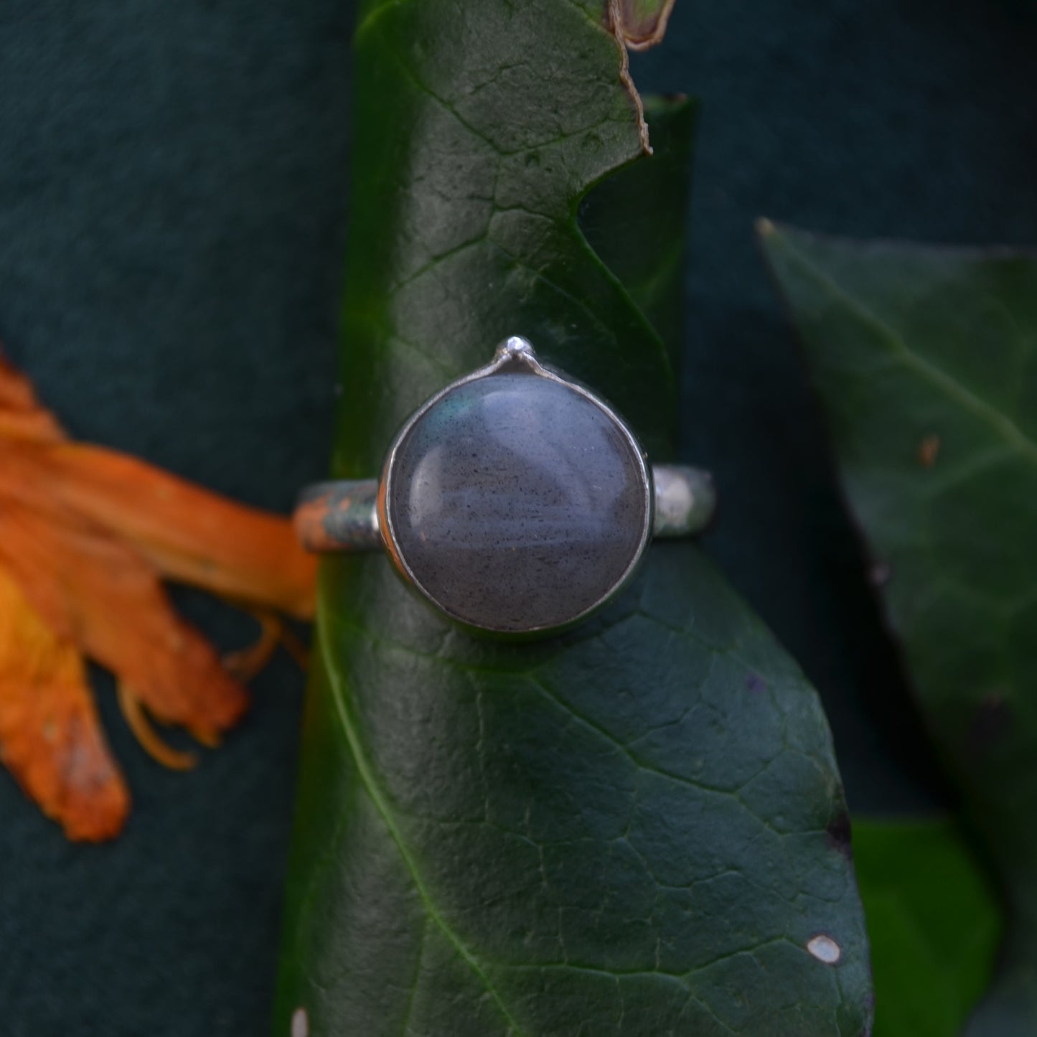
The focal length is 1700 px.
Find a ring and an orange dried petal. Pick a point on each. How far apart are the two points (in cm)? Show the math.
Ring: pixel (512, 499), depth ≈ 7.6 cm
Orange dried petal: pixel (186, 528), depth ≈ 10.0 cm
Offset across the image ≈ 1.9 cm
Depth offset = 10.0 - 7.6 = 2.4 cm
Distance = √(offset across the image² + depth offset²) = √(1.9² + 2.4²) = 3.1 cm
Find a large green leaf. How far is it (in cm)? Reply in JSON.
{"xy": [586, 733], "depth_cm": 8.4}
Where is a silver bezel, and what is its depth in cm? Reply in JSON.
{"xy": [531, 367], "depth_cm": 7.8}
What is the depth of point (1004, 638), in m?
0.095
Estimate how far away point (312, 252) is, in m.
0.102
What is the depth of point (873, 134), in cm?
10.5
